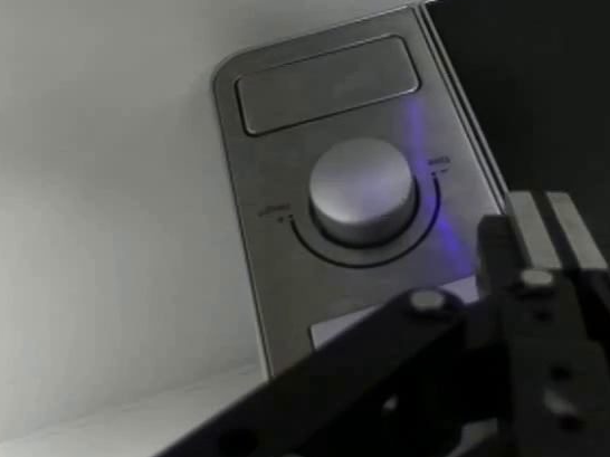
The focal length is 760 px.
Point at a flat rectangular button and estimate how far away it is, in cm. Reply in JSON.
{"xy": [329, 86], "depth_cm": 25.4}
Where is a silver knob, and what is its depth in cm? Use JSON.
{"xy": [362, 189], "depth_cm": 21.6}
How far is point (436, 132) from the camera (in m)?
0.24
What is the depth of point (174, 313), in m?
0.42
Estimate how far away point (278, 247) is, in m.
0.22
